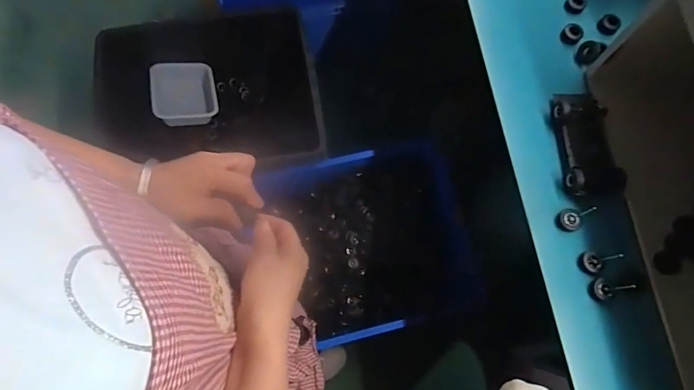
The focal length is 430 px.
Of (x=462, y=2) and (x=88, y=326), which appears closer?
(x=88, y=326)

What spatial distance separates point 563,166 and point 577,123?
81mm

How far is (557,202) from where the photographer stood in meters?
0.701

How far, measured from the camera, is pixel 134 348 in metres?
0.196

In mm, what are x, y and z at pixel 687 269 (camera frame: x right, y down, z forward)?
(549, 120, 666)

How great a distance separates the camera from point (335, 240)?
4.028 ft

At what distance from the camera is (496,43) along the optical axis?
0.817 m

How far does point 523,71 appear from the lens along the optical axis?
2.594ft

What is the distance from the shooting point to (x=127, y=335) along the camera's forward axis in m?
0.197

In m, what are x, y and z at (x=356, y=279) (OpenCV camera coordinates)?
(0.029, 0.246, 1.241)

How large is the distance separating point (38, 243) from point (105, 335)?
0.173ft

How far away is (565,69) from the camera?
2.570 feet

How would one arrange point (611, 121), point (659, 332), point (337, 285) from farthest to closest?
1. point (337, 285)
2. point (611, 121)
3. point (659, 332)

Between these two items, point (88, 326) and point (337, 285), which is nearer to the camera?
point (88, 326)

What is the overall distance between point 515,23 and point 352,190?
0.601 m

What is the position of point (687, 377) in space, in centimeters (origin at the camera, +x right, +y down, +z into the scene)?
(51.2, 27.5, 61.9)

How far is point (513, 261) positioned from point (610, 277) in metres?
0.480

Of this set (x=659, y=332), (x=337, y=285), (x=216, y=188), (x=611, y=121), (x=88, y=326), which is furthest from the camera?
(x=337, y=285)

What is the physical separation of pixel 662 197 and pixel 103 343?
0.833 meters

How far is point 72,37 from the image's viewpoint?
1613 millimetres

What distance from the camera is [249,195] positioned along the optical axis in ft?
1.383

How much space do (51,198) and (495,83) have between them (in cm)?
75.5

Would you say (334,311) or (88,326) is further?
(334,311)
